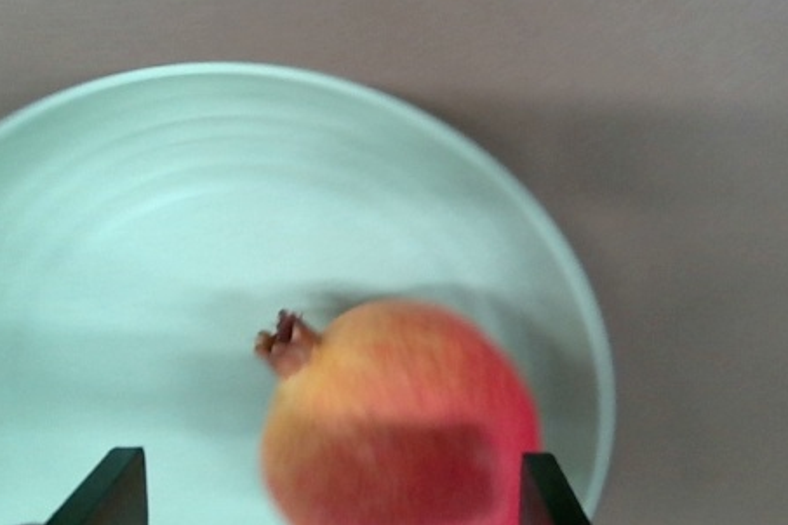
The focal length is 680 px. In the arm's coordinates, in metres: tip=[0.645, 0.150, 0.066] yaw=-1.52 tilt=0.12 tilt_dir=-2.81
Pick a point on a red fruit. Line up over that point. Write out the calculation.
Red fruit: pixel (397, 471)
Spot straight below the gripper: (339, 456)
Gap right in the picture ≈ 0.015 m
Gap up in the picture ≈ -0.003 m
Picture right, in the arm's axes = (cos(yaw), sin(yaw)) = (cos(-1.52), sin(-1.52)) = (0.051, -0.999)
Picture up, in the arm's axes = (-sin(yaw), cos(yaw)) = (0.999, 0.051)
Move = gap right × picture right + gap up × picture up = 0.015 × (0.051, -0.999) + (-0.003) × (0.999, 0.051) = (-0.002, -0.015) m
New position = tip + move = (0.645, 0.150) + (-0.002, -0.015) = (0.643, 0.135) m
Length of the move = √((-0.002)² + (-0.015)²) = 0.015 m
Lined up before moving (within 0.02 m)? 0.015 < 0.02, so yes
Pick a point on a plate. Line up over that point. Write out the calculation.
Plate: pixel (47, 256)
Spot straight below the gripper: (339, 456)
Gap right in the picture ≈ -0.088 m
Gap up in the picture ≈ 0.040 m
Picture right, in the arm's axes = (cos(yaw), sin(yaw)) = (cos(-1.52), sin(-1.52)) = (0.051, -0.999)
Picture up, in the arm's axes = (-sin(yaw), cos(yaw)) = (0.999, 0.051)
Move = gap right × picture right + gap up × picture up = -0.088 × (0.051, -0.999) + 0.040 × (0.999, 0.051) = (0.035, 0.090) m
New position = tip + move = (0.645, 0.150) + (0.035, 0.090) = (0.680, 0.240) m
Length of the move = √(0.035² + 0.090²) = 0.097 m
Lined up before moving (within 0.02 m)? 0.097 ≥ 0.02, so no
